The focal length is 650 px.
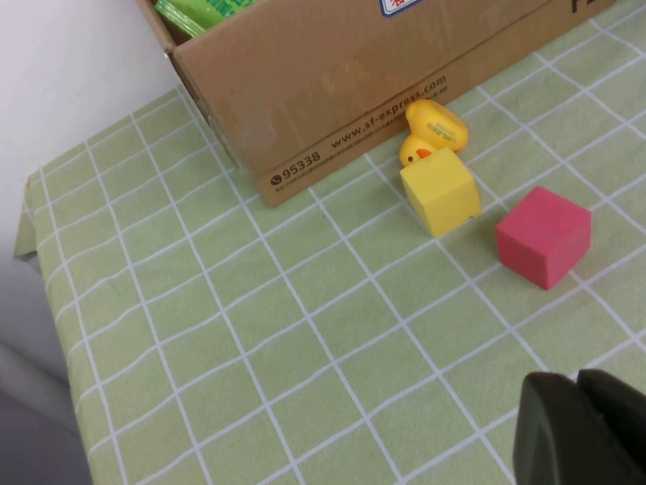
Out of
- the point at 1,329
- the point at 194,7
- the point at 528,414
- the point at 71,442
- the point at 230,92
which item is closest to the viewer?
the point at 528,414

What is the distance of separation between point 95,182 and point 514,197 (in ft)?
1.19

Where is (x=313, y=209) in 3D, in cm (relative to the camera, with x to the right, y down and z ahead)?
(-0.7, -2.5, 48.8)

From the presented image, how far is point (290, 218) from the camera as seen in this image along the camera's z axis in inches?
19.29

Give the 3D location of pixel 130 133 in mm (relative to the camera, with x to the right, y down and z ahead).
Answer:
(-180, -102, 610)

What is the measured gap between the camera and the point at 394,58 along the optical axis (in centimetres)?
44.5

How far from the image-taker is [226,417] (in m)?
0.41

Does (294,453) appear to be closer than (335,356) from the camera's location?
Yes

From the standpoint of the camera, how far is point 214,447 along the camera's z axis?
400 mm

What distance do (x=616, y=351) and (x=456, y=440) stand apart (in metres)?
0.10

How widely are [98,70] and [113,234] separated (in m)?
0.16

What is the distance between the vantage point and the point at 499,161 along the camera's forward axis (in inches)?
18.25

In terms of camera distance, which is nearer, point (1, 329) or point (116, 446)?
point (116, 446)

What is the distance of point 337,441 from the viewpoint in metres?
0.38

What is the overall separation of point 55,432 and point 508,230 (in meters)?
0.70

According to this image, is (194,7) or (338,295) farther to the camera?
(194,7)

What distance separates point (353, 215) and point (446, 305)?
103 millimetres

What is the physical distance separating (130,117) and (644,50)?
44.1cm

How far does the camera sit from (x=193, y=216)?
0.52 m

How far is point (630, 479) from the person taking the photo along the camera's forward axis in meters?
0.08

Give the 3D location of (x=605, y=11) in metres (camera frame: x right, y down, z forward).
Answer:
(0.219, -0.179, 0.516)

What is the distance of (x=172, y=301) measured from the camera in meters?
0.48

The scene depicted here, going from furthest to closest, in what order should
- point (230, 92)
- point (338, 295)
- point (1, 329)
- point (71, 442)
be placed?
point (71, 442)
point (1, 329)
point (338, 295)
point (230, 92)
